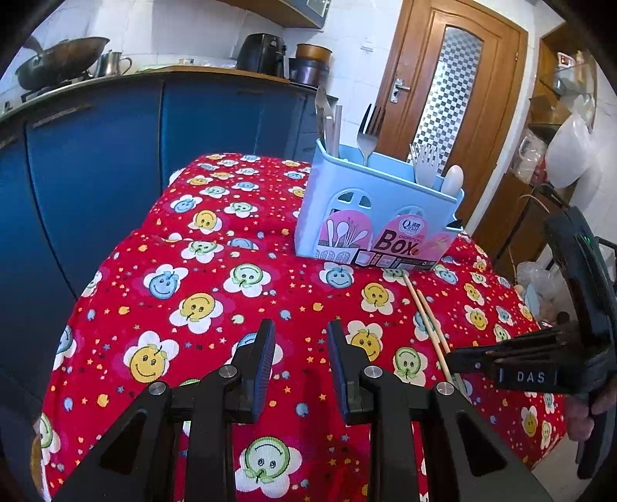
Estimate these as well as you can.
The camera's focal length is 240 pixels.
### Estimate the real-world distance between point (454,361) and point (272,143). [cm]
112.8

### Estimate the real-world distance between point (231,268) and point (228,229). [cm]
8.4

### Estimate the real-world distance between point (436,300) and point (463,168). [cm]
145.9

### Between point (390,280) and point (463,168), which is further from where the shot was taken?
point (463,168)

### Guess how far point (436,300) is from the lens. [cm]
23.4

